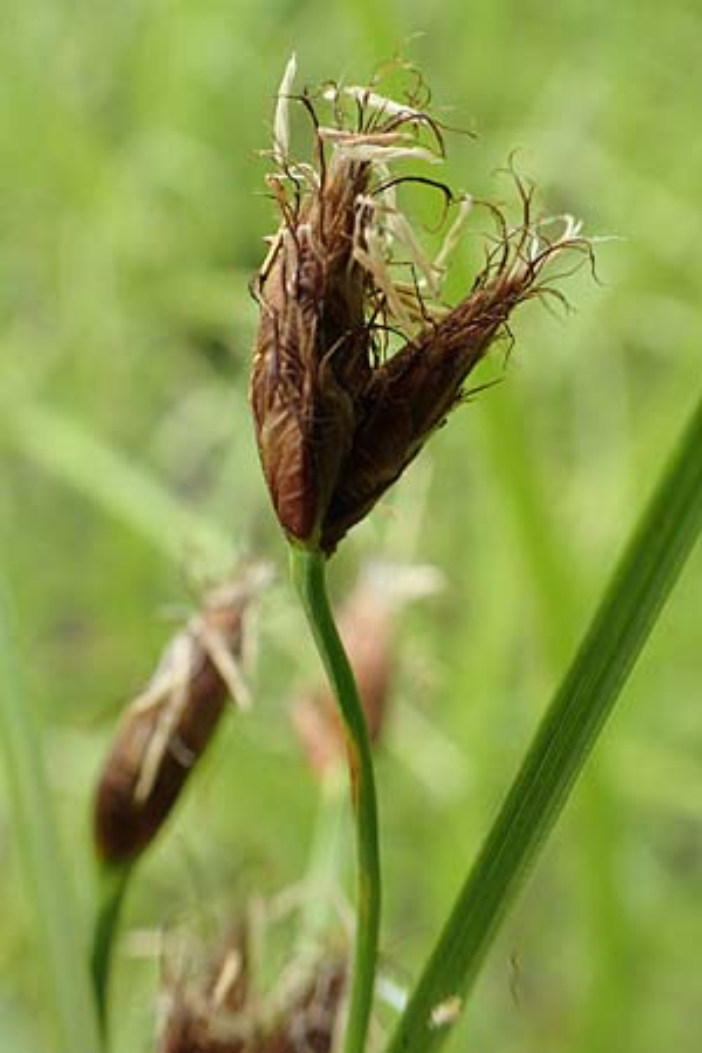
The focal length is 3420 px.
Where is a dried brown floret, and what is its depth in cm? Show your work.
Pixel: (354, 310)
Endpoints: (326, 553), (405, 104)
Size in pixels = √((405 - 326)² + (553 - 104)²) = 456 px
Real size ≈ 2.1 cm
Depth = focal length × real size / size in pixels = 3420 × 2.1 / 456 = 15.8 cm
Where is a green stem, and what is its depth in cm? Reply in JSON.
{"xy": [106, 934], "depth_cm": 19.2}
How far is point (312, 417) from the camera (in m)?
0.159
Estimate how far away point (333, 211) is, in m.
0.160
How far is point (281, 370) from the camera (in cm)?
16.1
